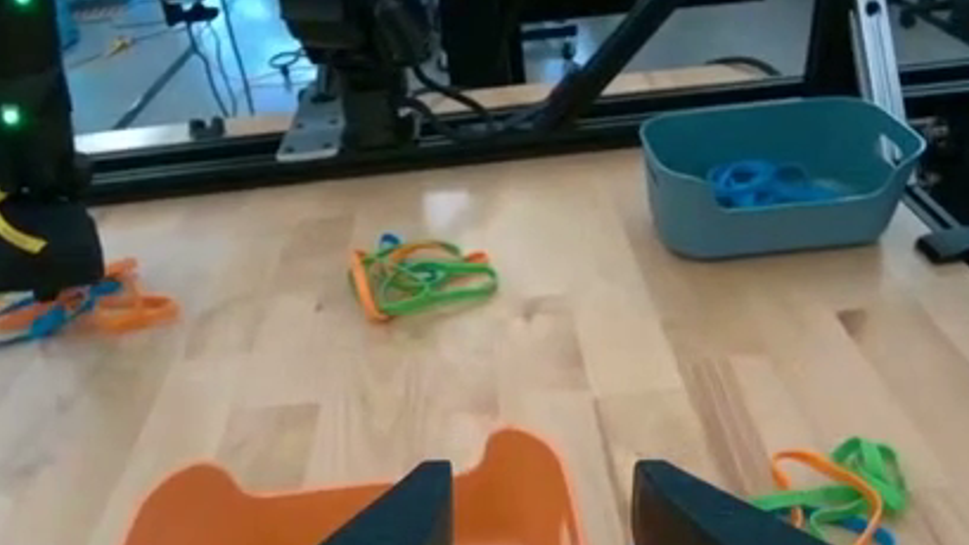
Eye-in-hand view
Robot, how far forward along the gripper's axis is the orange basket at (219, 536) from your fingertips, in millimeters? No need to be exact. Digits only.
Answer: 163
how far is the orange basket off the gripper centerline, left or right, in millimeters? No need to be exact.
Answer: left by 111
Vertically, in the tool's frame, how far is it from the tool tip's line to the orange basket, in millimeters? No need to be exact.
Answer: down by 106
